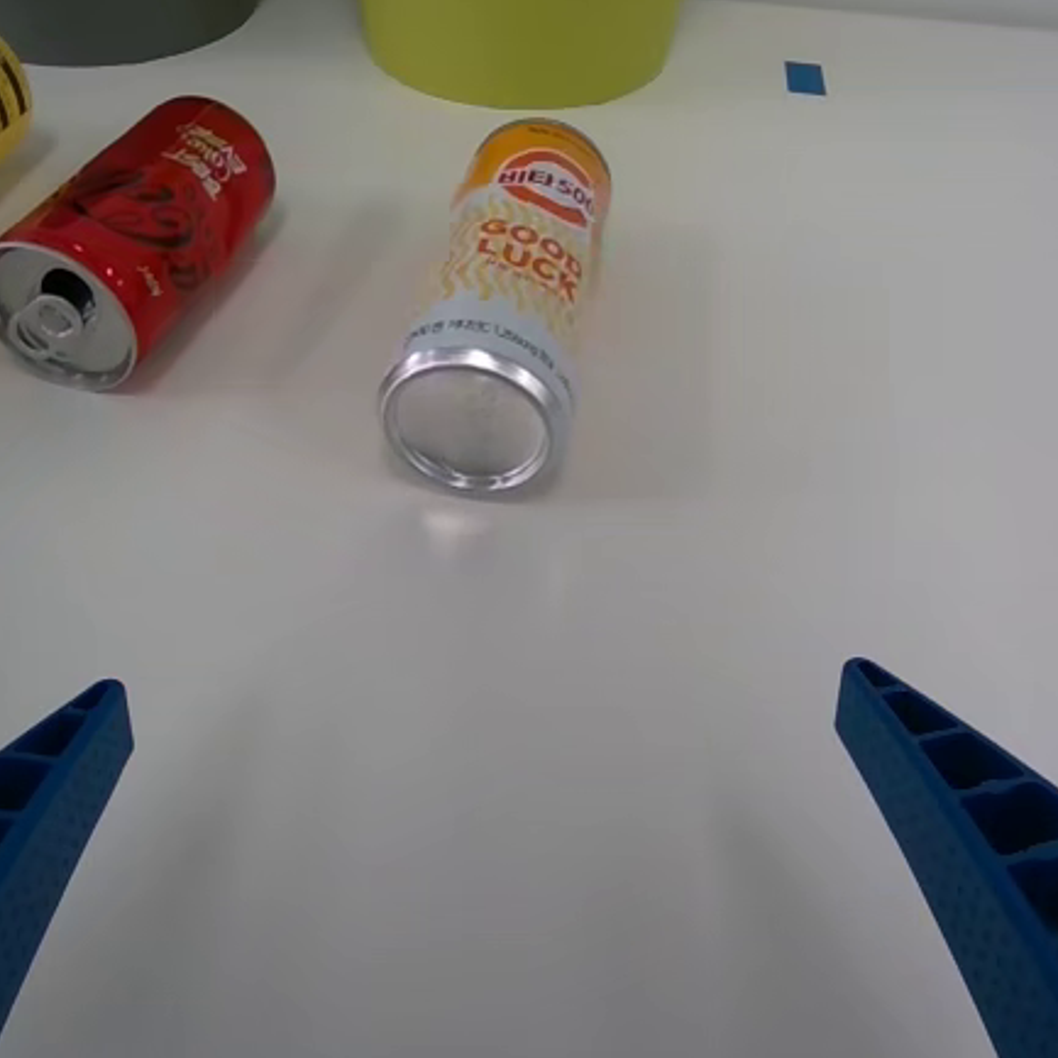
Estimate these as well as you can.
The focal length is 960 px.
If someone named the wrong side of the red can @ (x=125, y=245) for the white can @ (x=497, y=333) from the camera's view, which side would a correction say: right or left?
right
Taking x as the pixel column, increasing rightward, which object would argmax over x return: the red can @ (x=125, y=245) or the white can @ (x=497, y=333)?
the white can
